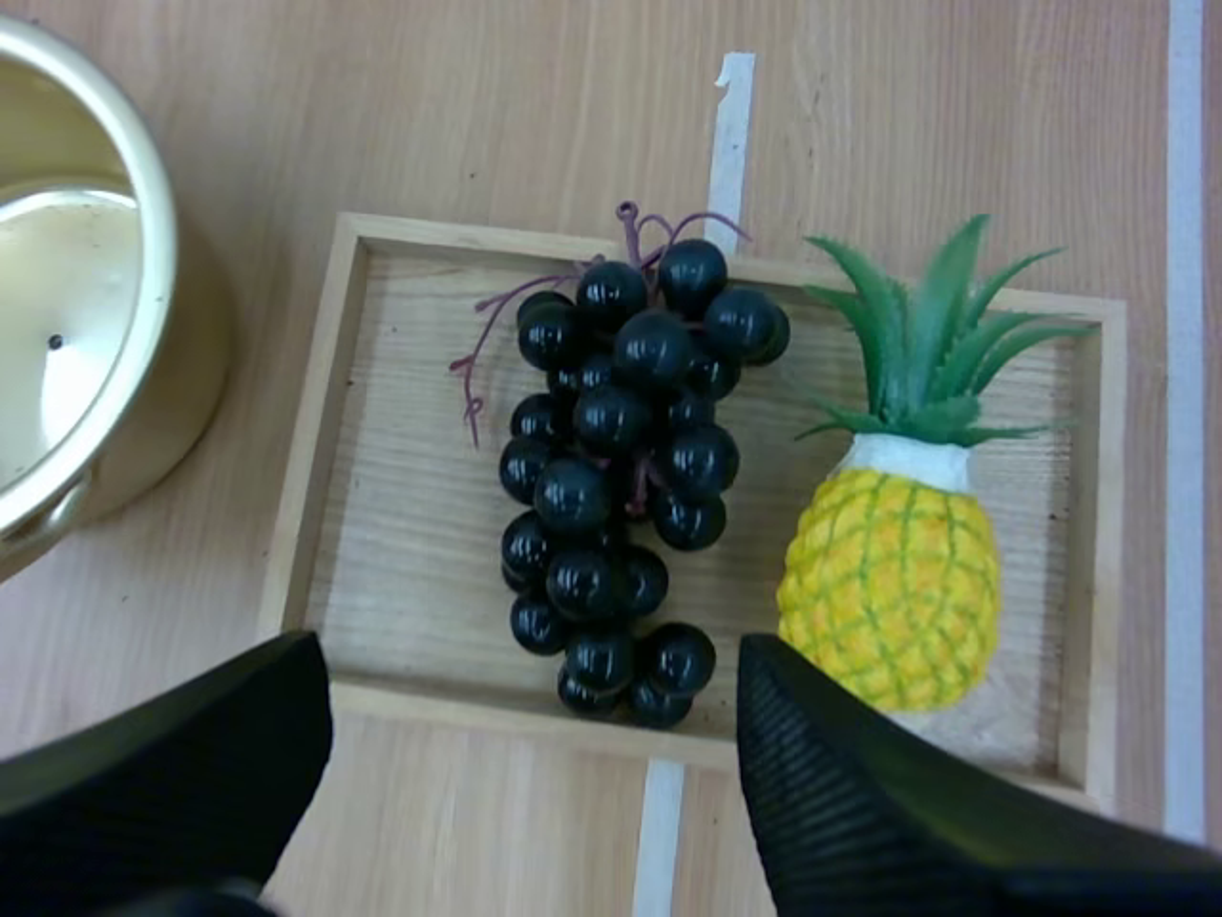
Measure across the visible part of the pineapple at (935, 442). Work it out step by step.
True span ≈ 12.1 cm
Endpoints: (912, 710), (953, 236)
Span in the image = sqrt((953 - 912)^2 + (710 - 236)^2) = 476 px
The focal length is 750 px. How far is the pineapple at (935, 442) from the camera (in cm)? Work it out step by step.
Depth = focal length * true span / span in the image = 750 * 12.1 / 476 = 19.1 cm
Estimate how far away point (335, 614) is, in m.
0.247
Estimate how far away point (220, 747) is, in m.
0.087
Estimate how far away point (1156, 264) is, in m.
0.261
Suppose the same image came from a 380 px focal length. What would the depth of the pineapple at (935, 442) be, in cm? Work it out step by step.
Depth = focal length * true span / span in the image = 380 * 12.1 / 476 = 9.7 cm
